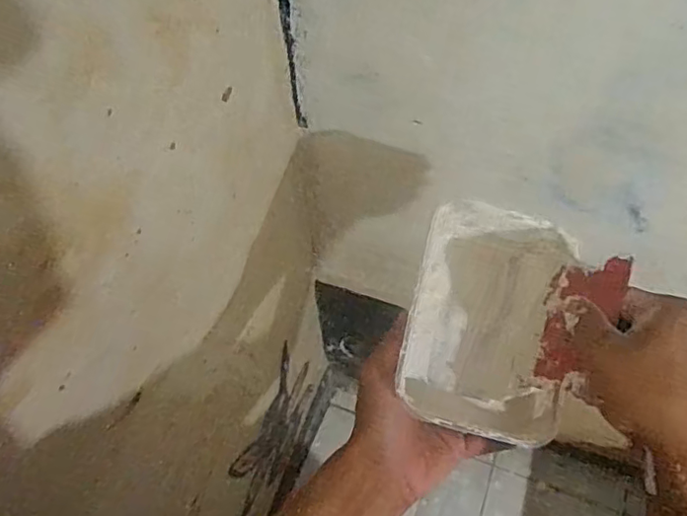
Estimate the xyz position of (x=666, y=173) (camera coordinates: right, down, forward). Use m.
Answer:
(0.303, -0.080, 0.547)

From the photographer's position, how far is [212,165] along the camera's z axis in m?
0.505

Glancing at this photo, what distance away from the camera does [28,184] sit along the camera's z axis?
12.10 inches

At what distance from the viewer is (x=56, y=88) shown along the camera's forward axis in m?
0.307

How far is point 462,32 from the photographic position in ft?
1.603

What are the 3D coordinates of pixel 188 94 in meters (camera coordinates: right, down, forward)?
(-0.115, -0.121, 0.430)

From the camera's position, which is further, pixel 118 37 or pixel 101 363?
pixel 101 363

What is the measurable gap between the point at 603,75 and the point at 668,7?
0.076 m

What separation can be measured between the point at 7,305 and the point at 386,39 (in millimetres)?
385

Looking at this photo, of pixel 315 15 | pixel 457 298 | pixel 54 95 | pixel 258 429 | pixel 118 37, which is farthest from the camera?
pixel 258 429

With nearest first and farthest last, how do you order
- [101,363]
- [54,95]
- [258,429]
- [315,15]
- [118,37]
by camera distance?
1. [54,95]
2. [118,37]
3. [101,363]
4. [315,15]
5. [258,429]

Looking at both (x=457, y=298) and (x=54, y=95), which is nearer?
(x=54, y=95)

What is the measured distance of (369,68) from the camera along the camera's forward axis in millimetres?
574

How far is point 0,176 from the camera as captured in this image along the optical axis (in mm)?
287

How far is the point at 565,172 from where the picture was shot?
1.963ft

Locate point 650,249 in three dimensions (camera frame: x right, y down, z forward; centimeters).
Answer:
(33.4, -1.0, 63.3)

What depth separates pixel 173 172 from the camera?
443 millimetres

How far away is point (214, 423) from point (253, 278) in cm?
19.0

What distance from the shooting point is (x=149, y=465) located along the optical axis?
57.2 cm

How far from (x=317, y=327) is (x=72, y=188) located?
2.715ft

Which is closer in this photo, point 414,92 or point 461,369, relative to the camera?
point 461,369

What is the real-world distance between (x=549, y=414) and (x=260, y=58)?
381mm

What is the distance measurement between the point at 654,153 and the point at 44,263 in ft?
1.665
